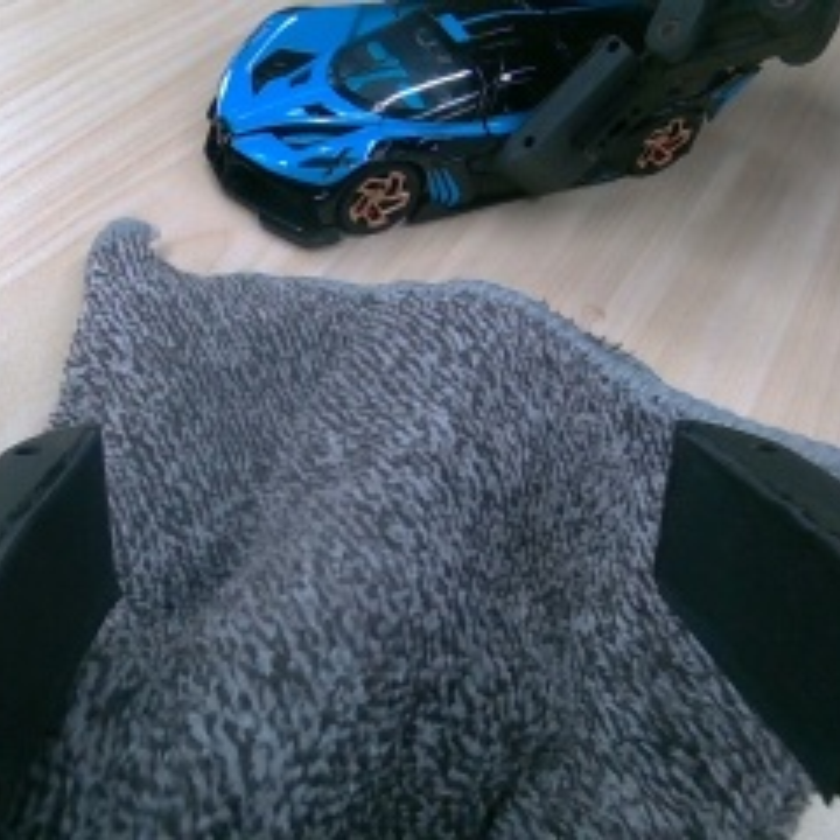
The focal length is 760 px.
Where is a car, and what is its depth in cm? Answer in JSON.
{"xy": [407, 113], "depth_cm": 18.9}
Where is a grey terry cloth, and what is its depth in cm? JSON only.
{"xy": [397, 659], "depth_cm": 9.4}
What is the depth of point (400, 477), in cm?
11.3
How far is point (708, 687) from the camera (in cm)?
9.8
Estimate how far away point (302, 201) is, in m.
0.186
